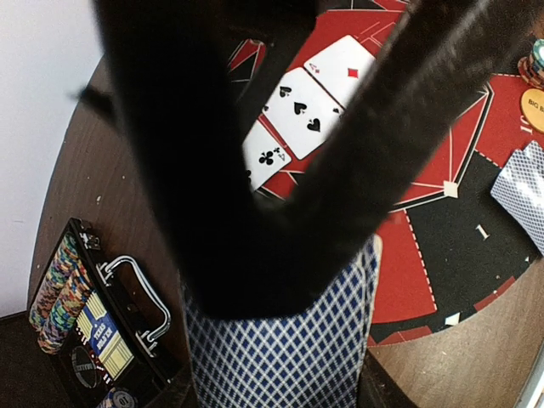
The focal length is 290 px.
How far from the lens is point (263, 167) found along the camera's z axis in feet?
0.855

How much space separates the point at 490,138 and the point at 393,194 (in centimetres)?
25.3

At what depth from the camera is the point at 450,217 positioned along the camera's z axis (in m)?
0.207

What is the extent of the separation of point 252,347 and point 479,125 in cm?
26.0

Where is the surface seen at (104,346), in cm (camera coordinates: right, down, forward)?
(-20.4, 15.5, 26.3)

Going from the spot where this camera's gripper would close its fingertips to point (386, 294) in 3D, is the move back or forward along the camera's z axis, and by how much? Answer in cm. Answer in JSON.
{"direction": "forward", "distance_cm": 12.0}

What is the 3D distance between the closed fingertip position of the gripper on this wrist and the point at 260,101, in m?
0.097

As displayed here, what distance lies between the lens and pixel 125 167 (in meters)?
0.325

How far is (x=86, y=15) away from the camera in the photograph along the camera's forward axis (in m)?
0.345

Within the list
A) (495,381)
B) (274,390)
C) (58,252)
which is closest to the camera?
(274,390)

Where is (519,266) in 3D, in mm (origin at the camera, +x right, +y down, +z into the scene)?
(202, 46, 180)

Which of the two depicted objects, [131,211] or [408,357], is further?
[131,211]

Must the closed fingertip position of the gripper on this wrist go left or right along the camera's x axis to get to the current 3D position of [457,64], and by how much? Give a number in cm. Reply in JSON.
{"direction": "right", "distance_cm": 1.9}

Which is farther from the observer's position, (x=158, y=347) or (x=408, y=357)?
(x=158, y=347)

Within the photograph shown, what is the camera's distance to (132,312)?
0.893ft

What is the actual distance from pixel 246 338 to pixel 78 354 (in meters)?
0.392

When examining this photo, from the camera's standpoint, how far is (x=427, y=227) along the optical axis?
212mm

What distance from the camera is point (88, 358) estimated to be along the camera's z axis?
0.940 feet

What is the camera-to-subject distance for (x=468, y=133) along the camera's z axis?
210mm

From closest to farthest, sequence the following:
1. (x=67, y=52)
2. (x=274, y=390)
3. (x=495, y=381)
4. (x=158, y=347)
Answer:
(x=274, y=390)
(x=495, y=381)
(x=158, y=347)
(x=67, y=52)

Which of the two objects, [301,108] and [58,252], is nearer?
[301,108]

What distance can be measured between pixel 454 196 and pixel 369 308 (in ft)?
0.619

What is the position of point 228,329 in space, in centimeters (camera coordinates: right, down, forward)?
(-1.3, 2.9, 6.5)

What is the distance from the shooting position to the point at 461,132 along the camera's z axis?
212 mm

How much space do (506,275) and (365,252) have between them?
0.207m

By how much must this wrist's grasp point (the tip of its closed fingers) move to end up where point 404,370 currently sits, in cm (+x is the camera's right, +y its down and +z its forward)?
(10.3, 8.0, 10.6)

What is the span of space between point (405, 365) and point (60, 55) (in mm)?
637
